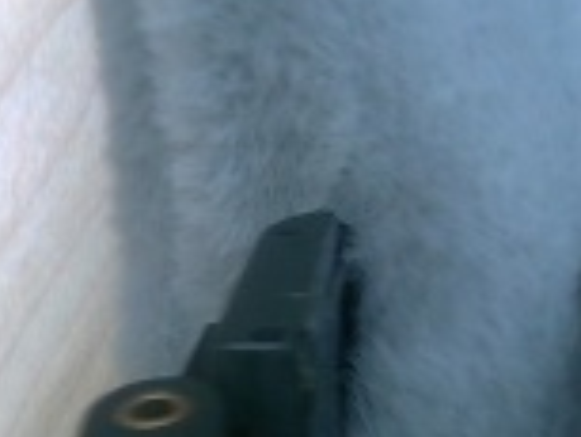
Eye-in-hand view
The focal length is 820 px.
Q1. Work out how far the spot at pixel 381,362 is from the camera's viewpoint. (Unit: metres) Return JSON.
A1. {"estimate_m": 0.099}

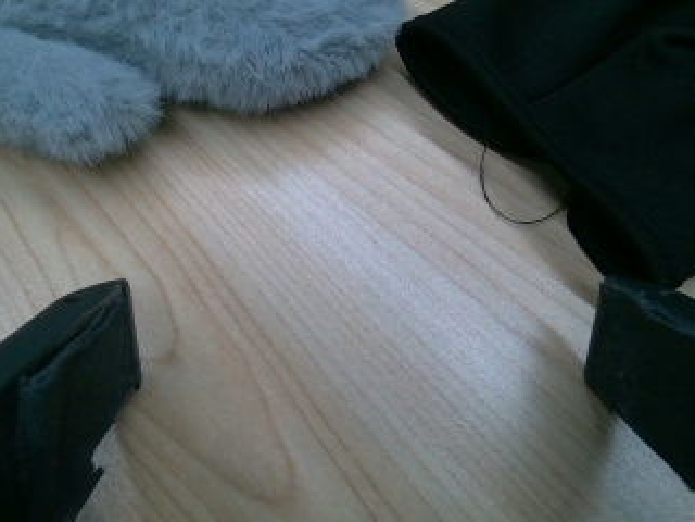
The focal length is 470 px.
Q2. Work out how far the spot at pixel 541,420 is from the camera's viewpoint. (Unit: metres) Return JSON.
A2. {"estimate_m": 0.097}

